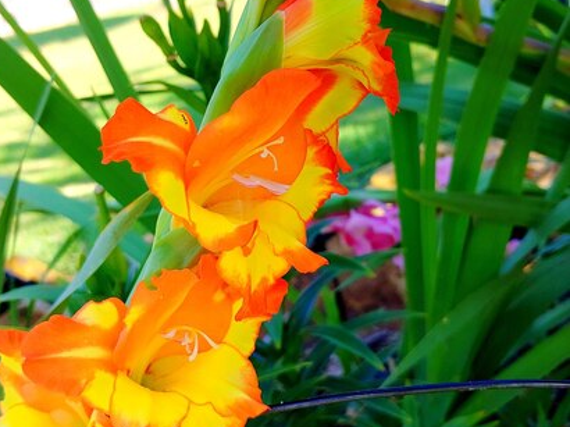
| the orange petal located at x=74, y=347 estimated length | 53mm. |
